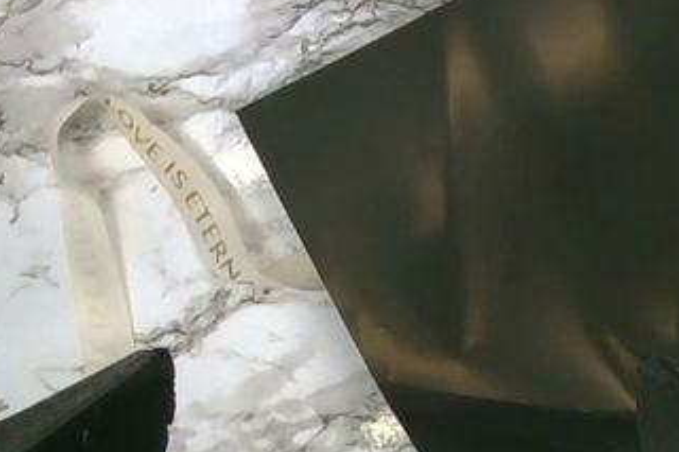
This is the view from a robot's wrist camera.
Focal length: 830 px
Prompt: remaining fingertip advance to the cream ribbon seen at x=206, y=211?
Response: 6.8 inches

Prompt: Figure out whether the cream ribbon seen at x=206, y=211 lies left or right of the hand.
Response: Left

